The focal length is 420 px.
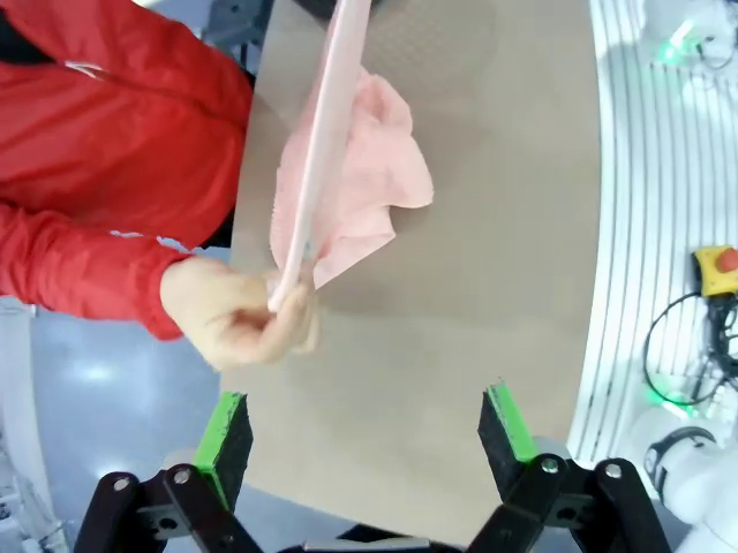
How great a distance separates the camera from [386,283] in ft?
2.063

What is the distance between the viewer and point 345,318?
25.60 inches

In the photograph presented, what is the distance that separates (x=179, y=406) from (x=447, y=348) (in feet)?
5.802

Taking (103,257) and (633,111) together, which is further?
(633,111)

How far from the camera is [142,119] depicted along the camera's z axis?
51.0cm

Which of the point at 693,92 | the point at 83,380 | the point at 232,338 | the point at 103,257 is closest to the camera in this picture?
the point at 232,338

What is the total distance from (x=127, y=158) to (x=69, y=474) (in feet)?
10.109

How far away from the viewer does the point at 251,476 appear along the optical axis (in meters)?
0.714

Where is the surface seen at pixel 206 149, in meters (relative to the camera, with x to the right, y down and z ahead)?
(-0.271, -0.225, 0.645)

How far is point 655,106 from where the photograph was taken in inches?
23.75

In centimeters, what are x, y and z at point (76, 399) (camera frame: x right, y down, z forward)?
(-193.6, 77.3, 223.2)

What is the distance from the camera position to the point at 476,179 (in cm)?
58.5

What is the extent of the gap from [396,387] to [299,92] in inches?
20.74

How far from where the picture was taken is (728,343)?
53.8 cm

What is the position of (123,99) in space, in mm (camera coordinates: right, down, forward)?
(-343, -257, 478)

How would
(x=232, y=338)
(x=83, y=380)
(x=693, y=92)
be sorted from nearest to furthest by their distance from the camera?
(x=232, y=338) → (x=693, y=92) → (x=83, y=380)

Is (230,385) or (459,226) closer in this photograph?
(459,226)

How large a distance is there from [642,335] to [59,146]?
3.078 feet

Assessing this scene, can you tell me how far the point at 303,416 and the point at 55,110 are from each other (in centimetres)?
60.0

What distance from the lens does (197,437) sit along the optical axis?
73.55 inches

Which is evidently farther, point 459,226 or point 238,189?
point 238,189

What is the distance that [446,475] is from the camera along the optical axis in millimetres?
597

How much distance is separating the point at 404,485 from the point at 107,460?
2429 millimetres
